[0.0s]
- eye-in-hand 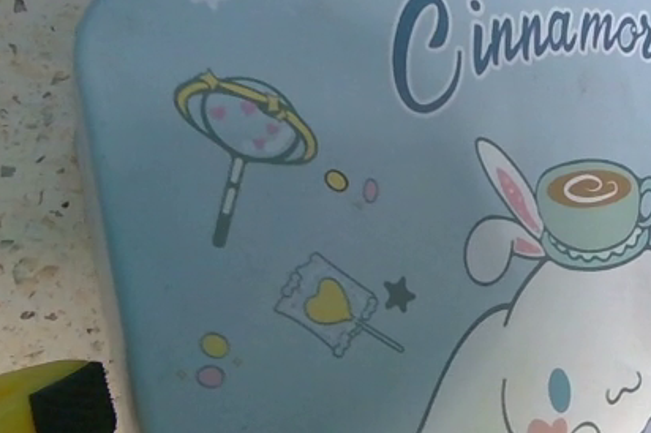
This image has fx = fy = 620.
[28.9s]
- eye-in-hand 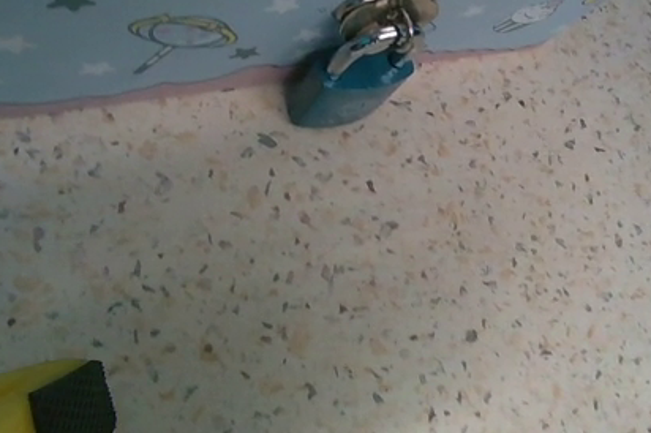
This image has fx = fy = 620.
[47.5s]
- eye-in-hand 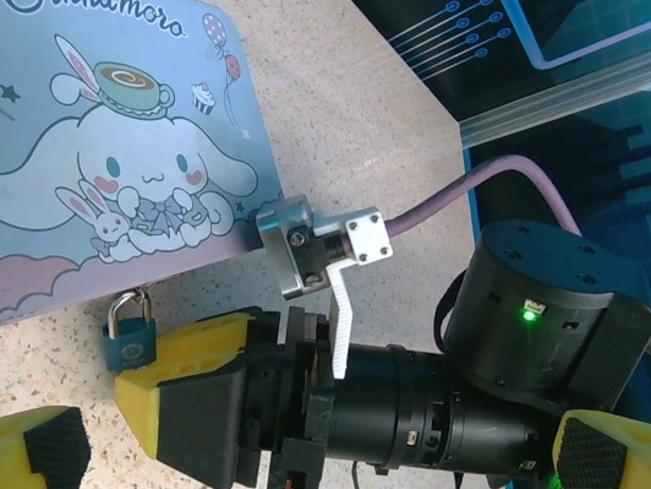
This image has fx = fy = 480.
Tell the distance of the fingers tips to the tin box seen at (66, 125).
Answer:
6 in
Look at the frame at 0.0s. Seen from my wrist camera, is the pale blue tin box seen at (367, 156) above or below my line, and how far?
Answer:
1 in up
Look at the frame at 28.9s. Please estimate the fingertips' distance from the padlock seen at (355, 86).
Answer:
3 in
